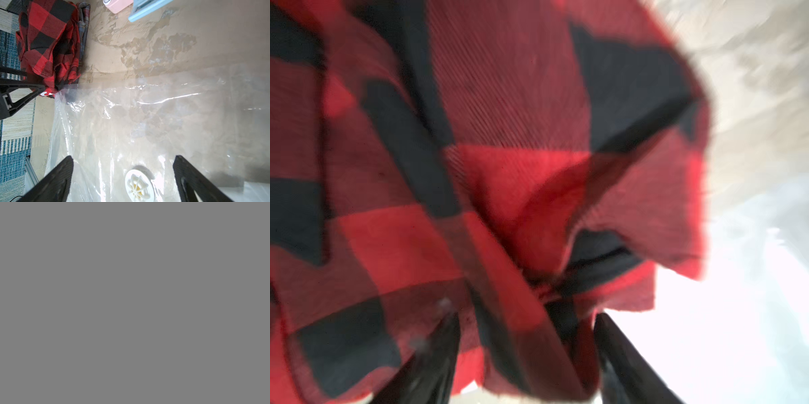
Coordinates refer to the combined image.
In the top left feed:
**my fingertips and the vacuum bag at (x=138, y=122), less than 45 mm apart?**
No

